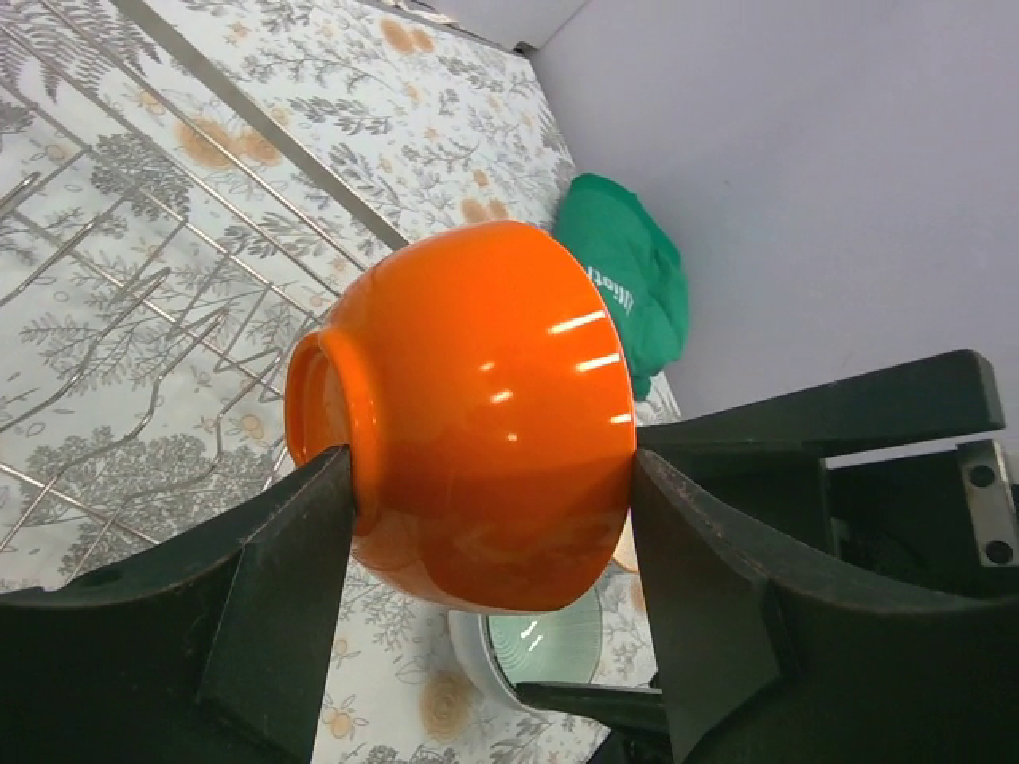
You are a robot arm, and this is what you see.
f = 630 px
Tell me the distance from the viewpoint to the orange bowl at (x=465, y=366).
13 cm
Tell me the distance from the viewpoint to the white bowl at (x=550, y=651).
43 cm
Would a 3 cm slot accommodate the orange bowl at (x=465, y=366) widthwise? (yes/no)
no
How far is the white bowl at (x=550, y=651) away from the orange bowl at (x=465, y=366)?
35 cm
